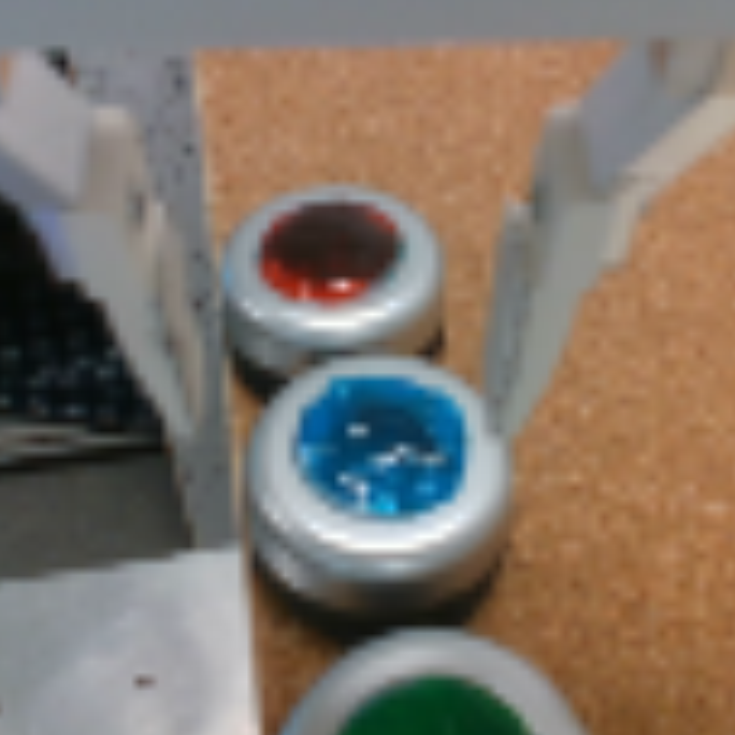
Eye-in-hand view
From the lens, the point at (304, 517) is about 24.0 centimeters away.
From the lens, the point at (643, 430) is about 30.3 centimeters away.
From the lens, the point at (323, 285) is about 28.9 centimeters away.
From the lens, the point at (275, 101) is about 41.9 centimeters away.
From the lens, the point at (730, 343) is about 32.6 centimeters away.
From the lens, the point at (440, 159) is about 39.2 centimeters away.
